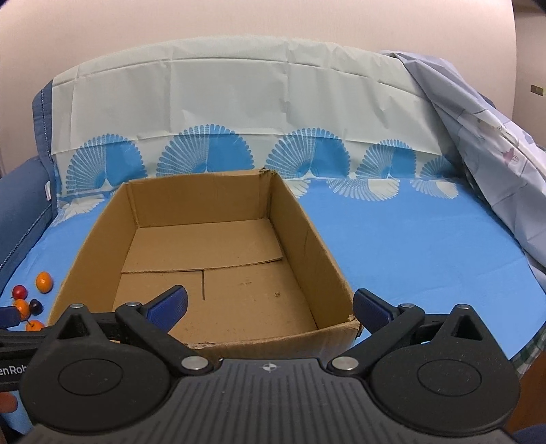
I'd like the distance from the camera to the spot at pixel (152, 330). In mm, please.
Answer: 70
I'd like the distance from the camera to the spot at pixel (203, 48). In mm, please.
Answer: 554
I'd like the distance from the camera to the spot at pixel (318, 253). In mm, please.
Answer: 281
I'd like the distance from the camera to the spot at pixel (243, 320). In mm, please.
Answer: 306
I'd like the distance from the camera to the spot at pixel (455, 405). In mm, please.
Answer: 33
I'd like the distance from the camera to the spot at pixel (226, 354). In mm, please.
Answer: 167
